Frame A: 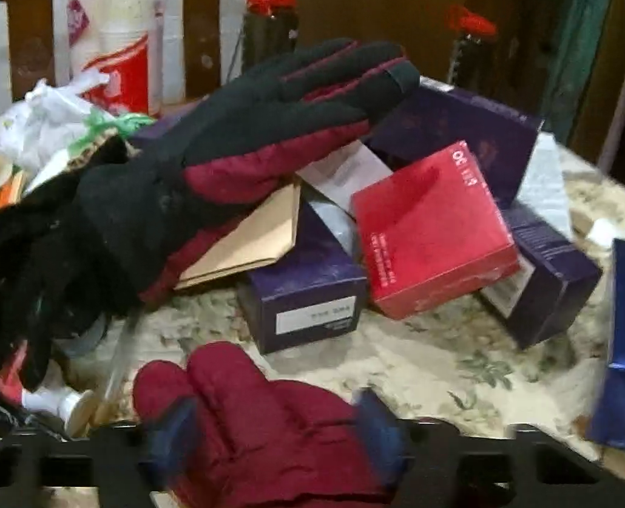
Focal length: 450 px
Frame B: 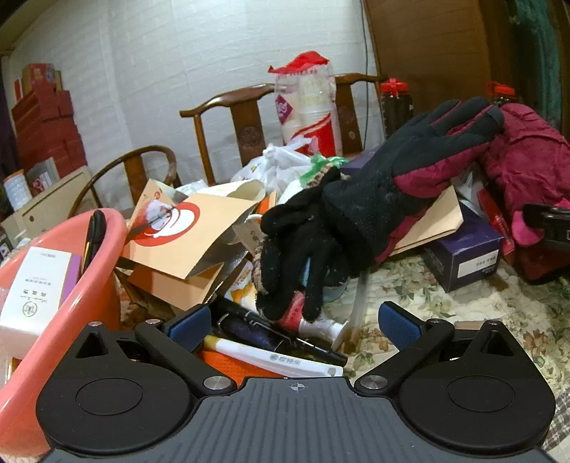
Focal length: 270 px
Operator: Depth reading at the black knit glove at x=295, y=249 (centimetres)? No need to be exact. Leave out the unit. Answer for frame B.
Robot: 20
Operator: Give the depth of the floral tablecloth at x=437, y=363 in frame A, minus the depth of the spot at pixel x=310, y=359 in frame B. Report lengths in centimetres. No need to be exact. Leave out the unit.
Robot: 8
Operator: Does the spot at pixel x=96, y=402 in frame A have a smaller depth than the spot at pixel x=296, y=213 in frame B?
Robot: Yep
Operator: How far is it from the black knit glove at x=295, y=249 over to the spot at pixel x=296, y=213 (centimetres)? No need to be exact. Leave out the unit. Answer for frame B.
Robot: 4
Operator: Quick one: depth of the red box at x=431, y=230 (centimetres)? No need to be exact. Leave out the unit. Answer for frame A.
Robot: 26
